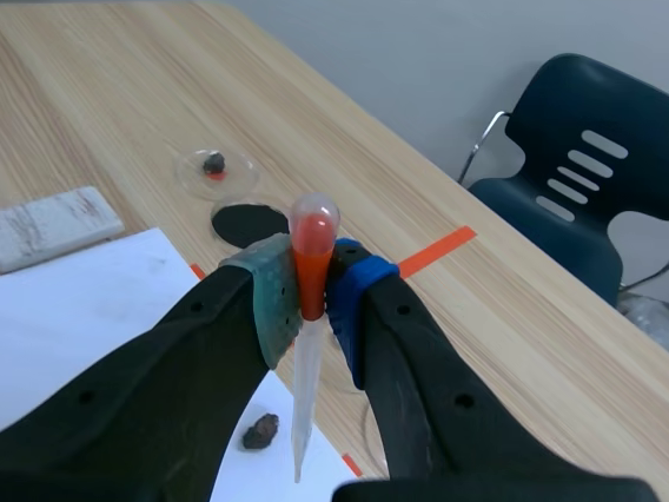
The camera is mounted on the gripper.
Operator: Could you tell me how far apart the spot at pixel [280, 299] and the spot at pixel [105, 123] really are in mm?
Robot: 542
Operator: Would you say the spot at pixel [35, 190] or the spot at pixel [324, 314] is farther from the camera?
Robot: spot at pixel [35, 190]
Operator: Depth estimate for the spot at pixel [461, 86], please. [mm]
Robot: 1177
